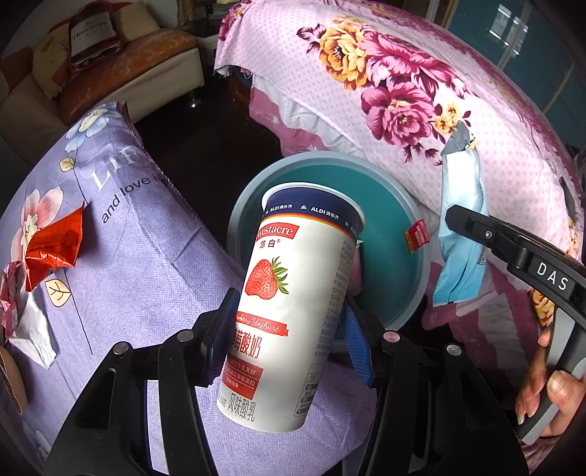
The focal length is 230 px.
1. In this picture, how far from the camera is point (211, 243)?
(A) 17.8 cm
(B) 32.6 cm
(A) 17.8 cm
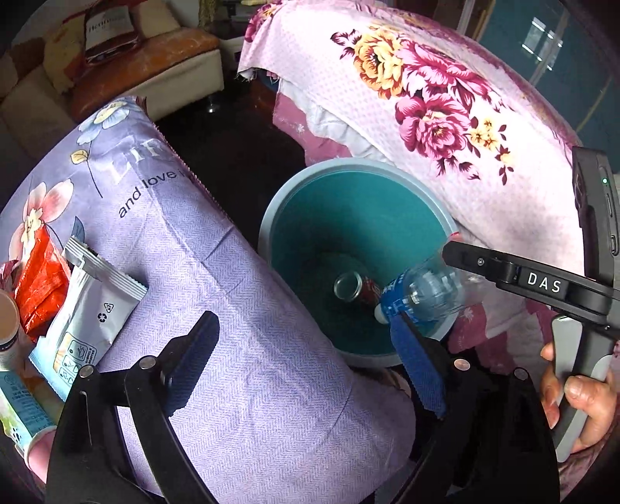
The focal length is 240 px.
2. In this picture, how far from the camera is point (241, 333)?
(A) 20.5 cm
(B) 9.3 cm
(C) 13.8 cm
(C) 13.8 cm
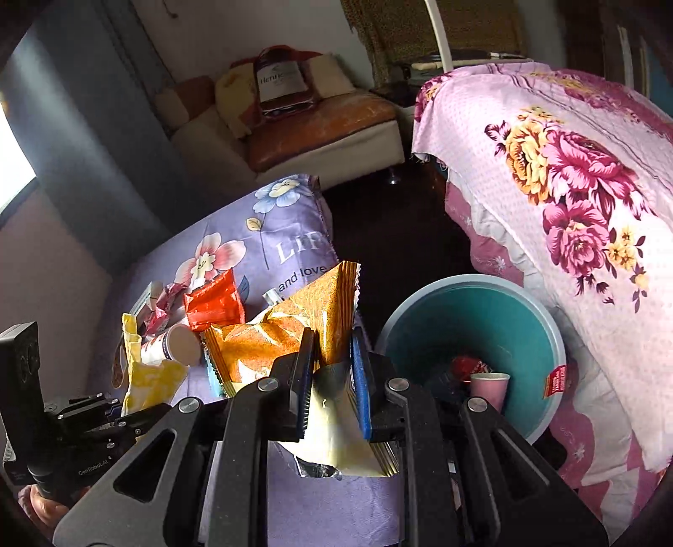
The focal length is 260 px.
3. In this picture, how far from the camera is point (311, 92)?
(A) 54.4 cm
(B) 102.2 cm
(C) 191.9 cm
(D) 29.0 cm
(B) 102.2 cm
